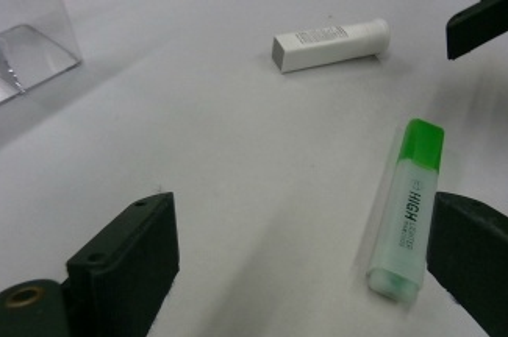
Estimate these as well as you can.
[request] Teleop here, how wide is the small white eraser-like block so I can set the jaws (cm)?
[reply] ~2.4 cm
[request] Pick the nearer of the small white eraser-like block and the highlighter @ 397,267.
[reply] The highlighter
[request] Find the real distance, not the image one, between the small white eraser-like block @ 316,47 and the highlighter @ 397,267. In cm, please.
[reply] ~15.8 cm
